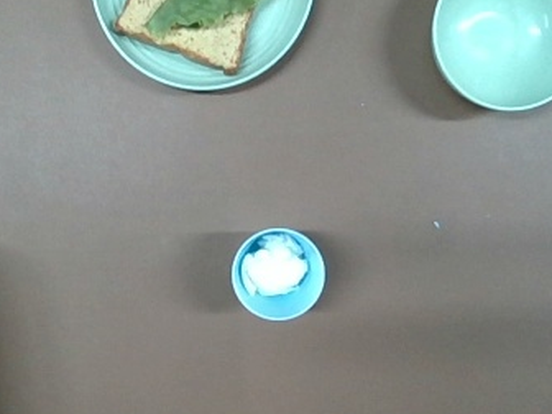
depth at the surface at [367, 296]	619 millimeters
depth at the surface at [112, 396]	612 millimeters
depth at the surface at [316, 285]	583 millimeters
depth at the surface at [455, 303]	622 millimeters
depth at the surface at [450, 91]	611 millimeters
depth at the surface at [332, 35]	604 millimeters
